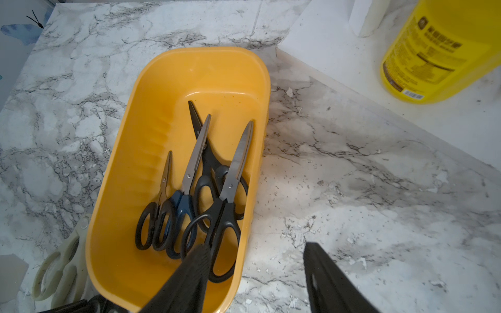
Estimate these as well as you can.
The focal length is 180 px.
[request] Would the gripper still be short of the yellow-orange plastic storage box near (141, 151) after advancing 200 mm in the direction it points? Answer yes or no.
[reply] no
[request] tool tip to the yellow plastic bottle near (439, 54), distance please
[reply] 179 mm
[request] Should the TCP slide left or right to align with the yellow-orange plastic storage box near (141, 151)?
[reply] left
